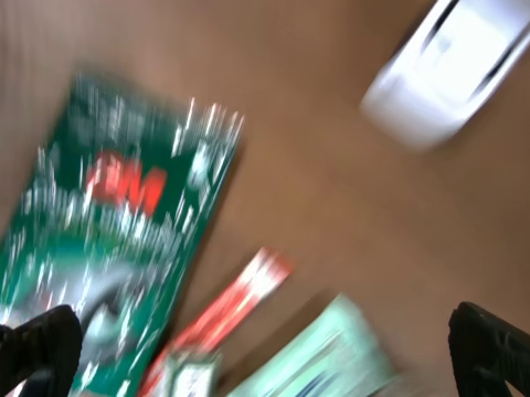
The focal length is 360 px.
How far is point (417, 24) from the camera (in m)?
0.385
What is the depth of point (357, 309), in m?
0.330
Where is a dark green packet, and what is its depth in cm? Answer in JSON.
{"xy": [101, 242], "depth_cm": 27.2}
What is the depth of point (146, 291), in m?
0.275
